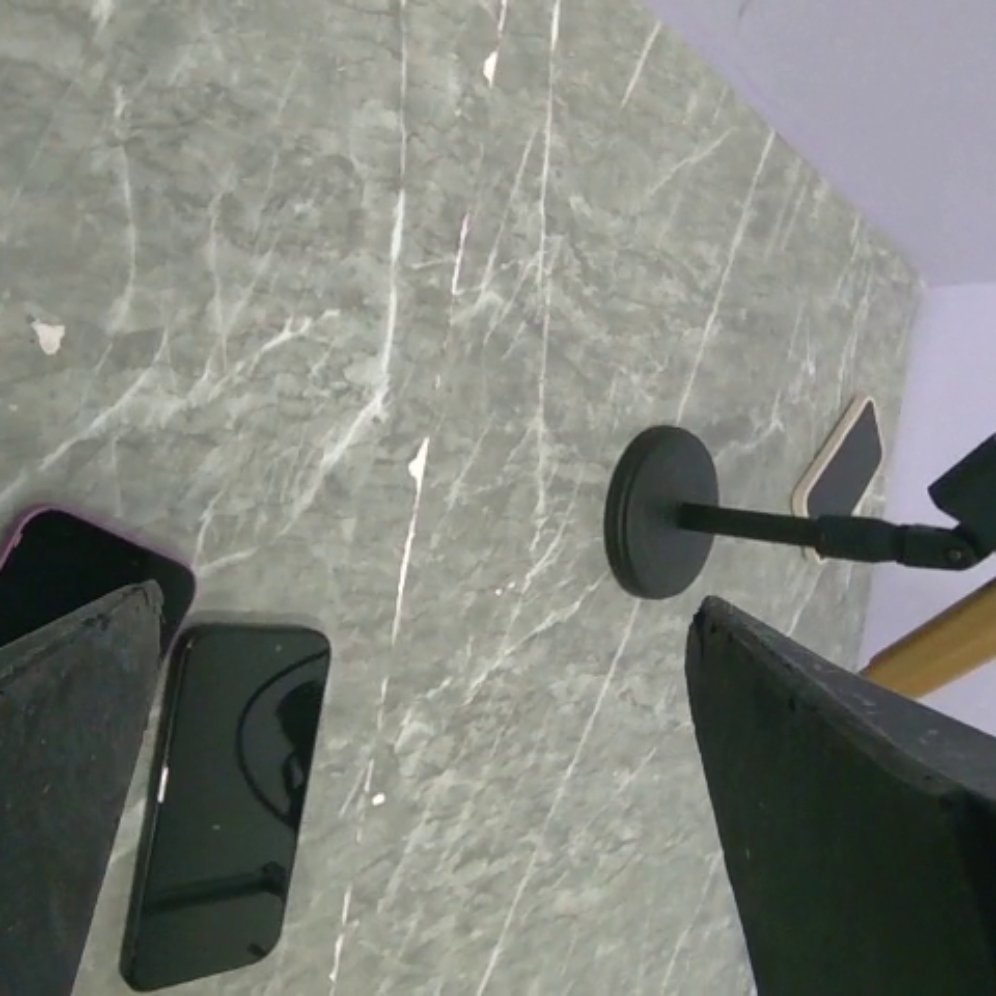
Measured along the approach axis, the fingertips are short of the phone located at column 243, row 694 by 8.8cm.
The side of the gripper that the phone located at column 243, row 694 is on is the left.
